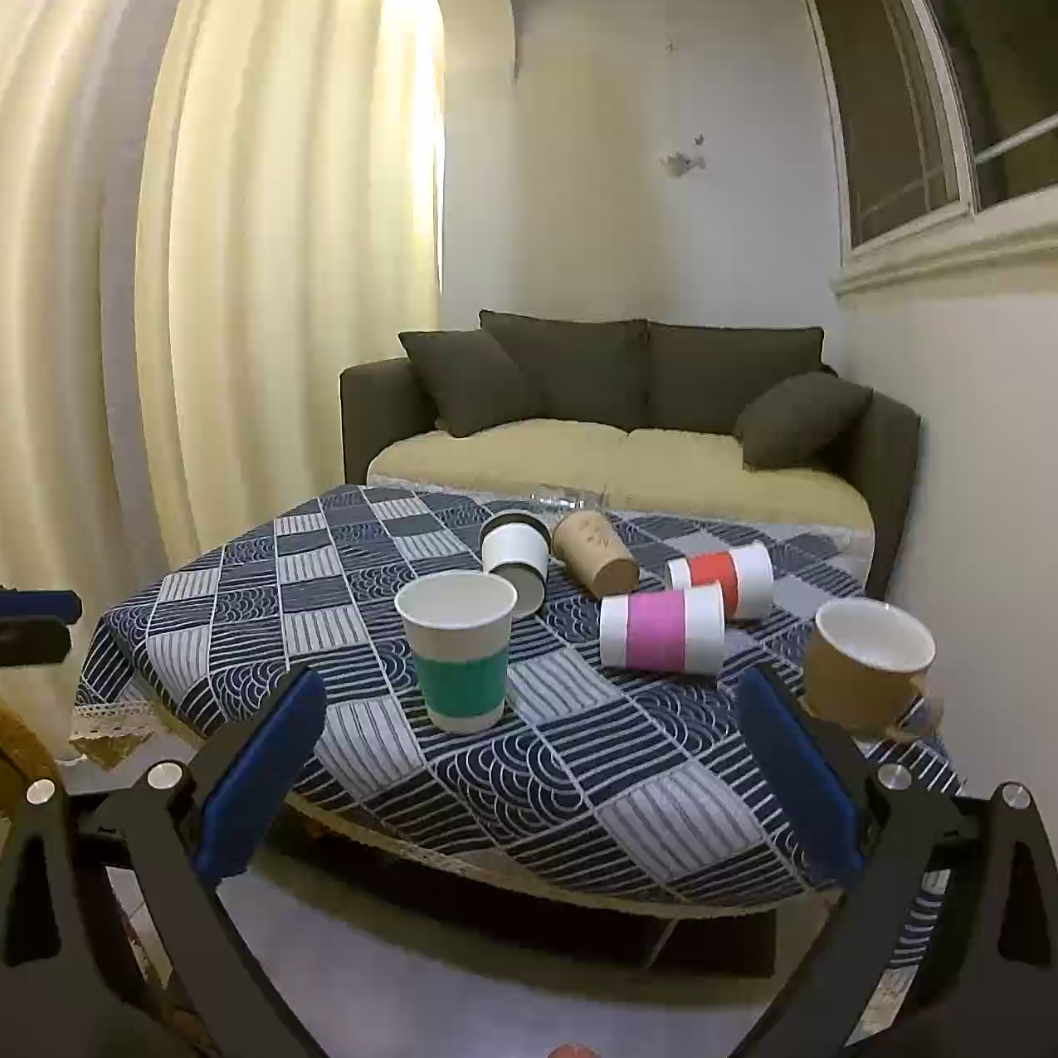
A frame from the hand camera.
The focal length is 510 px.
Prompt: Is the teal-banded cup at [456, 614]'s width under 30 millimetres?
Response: No

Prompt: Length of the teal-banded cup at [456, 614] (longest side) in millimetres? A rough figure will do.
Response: 108 millimetres

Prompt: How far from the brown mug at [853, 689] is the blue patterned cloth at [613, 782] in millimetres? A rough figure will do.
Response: 174 millimetres

